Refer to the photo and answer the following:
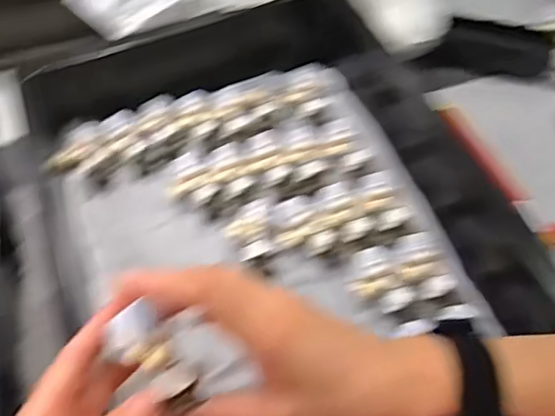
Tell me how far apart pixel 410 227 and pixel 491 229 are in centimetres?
5.9

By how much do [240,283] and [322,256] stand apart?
19.8cm

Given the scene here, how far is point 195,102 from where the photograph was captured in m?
0.50

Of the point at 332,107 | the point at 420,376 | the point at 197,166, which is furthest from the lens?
the point at 332,107

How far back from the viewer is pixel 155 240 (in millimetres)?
438

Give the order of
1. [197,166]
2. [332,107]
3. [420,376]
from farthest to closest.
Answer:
[332,107]
[197,166]
[420,376]

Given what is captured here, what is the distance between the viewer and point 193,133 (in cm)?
49.0

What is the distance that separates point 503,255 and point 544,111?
174 millimetres

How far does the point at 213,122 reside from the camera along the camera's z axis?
49.3 centimetres

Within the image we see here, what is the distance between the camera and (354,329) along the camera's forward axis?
0.27 m

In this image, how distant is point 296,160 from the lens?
477 mm

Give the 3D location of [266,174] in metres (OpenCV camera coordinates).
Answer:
(-0.014, -0.029, 0.470)

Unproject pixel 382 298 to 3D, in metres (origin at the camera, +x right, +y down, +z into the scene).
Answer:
(0.077, 0.071, 0.423)

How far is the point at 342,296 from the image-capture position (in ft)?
1.40

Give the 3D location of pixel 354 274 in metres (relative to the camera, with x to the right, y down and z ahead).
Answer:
(0.057, 0.053, 0.432)

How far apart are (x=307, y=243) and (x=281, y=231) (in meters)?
0.02

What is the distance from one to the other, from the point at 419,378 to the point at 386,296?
0.16m

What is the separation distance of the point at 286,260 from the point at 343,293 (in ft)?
0.17

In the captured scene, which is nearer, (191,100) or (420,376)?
(420,376)

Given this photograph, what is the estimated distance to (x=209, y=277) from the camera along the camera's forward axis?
0.820ft

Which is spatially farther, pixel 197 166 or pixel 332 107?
pixel 332 107

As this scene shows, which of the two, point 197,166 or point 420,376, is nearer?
point 420,376

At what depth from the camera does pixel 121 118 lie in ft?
1.57
